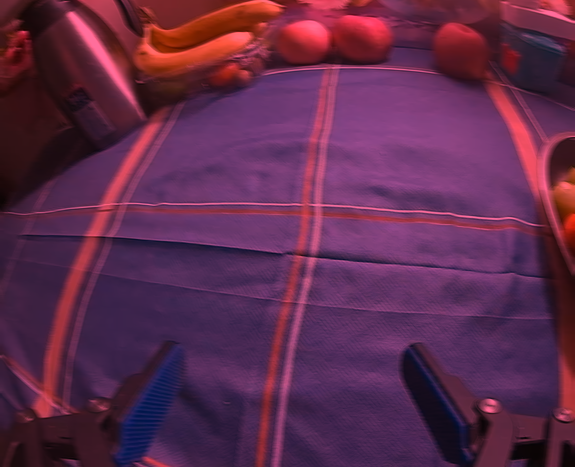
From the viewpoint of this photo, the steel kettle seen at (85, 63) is 0.257 meters away.
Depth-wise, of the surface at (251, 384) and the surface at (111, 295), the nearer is the surface at (251, 384).
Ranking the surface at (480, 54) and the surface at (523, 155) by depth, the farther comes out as the surface at (480, 54).
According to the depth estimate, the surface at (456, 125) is 0.234 meters from the camera.
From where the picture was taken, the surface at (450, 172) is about 0.208 meters away.
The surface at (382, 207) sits 0.205 meters from the camera.
